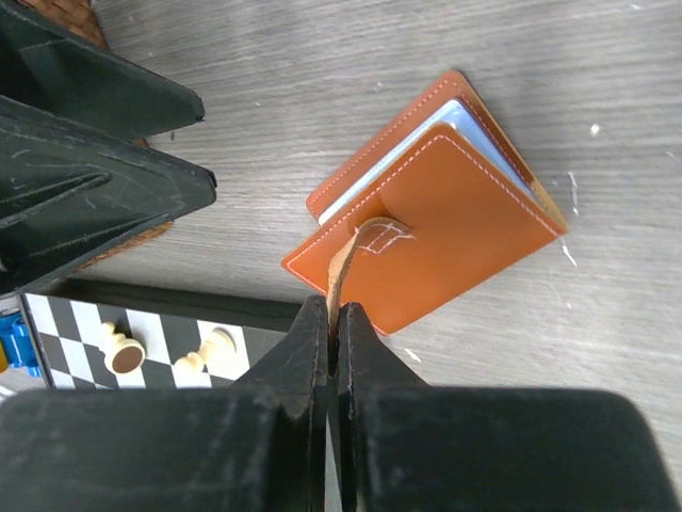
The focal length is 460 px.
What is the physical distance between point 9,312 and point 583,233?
0.533m

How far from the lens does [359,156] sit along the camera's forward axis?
22.2 centimetres

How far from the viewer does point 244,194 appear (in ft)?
0.905

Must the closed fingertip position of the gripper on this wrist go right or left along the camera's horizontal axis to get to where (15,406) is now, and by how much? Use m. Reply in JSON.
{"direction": "left", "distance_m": 0.023}

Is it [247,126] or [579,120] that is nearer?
[579,120]

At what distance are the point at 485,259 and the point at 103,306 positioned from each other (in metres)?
0.267

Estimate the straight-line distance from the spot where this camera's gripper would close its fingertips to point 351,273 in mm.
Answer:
62

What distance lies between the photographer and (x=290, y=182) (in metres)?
0.256

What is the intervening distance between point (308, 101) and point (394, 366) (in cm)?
17.8

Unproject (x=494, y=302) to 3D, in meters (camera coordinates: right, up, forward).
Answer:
(0.072, -0.022, 0.214)

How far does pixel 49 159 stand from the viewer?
0.142m

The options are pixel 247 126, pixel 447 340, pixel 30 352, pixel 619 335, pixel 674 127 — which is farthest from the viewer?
pixel 30 352

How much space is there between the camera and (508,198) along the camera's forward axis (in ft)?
0.564

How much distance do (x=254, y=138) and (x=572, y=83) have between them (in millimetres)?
162

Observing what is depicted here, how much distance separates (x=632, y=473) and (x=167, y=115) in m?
0.226

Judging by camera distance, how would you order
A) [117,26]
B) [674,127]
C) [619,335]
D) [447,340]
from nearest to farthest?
[674,127] → [619,335] → [447,340] → [117,26]

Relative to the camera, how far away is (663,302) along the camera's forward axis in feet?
0.585

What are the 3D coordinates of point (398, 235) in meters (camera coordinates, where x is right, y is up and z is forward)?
(0.024, 0.009, 0.191)

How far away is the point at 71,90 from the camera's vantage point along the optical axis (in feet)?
0.651

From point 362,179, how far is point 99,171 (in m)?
0.108

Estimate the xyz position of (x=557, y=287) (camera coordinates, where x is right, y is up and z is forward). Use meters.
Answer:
(0.094, -0.014, 0.198)

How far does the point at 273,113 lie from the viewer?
248 millimetres

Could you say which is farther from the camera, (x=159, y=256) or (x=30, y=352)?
(x=30, y=352)

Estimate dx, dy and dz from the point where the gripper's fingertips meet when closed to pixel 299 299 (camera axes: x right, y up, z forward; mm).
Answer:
(-23, -8, 127)

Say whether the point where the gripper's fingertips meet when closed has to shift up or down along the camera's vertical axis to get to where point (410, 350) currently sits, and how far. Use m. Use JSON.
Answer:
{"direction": "down", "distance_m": 0.033}

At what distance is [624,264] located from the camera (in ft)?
0.595

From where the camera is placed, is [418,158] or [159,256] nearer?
[418,158]
